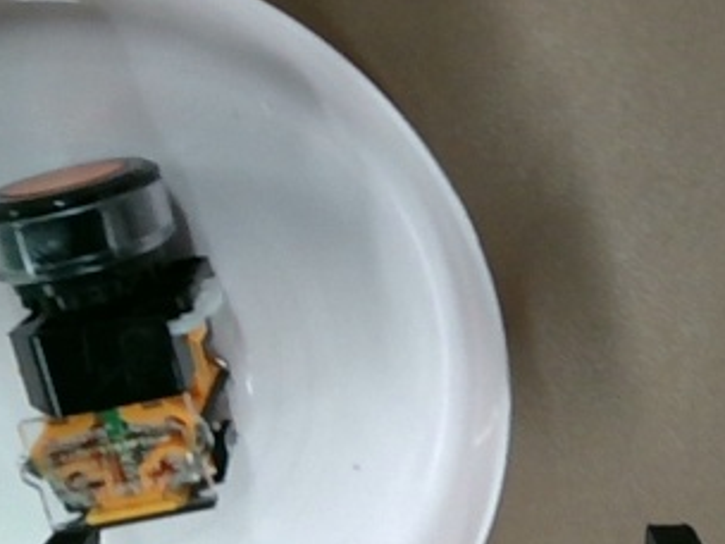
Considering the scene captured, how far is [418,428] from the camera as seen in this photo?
20.6cm

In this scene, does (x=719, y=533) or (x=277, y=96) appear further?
(x=719, y=533)

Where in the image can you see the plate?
(382, 349)

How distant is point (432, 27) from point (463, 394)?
0.078 m

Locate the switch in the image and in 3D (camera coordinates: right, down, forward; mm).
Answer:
(101, 328), at (-48, 10, 175)

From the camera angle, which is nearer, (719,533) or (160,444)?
(160,444)

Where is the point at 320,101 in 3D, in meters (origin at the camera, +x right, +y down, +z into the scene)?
(-0.008, -0.035, 0.186)

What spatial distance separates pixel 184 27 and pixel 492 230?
7.6cm

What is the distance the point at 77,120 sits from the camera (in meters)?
0.194

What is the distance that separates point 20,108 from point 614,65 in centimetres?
12.4

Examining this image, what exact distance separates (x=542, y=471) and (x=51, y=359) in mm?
109

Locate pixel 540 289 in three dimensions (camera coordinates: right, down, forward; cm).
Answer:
(3.9, 0.4, 20.2)

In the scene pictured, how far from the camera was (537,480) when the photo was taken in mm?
213

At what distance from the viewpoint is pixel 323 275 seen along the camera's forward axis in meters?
0.200

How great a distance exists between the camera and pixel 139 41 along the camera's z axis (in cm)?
18.8

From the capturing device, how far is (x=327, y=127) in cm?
19.0

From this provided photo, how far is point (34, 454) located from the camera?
18.2cm

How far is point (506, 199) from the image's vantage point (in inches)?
7.74
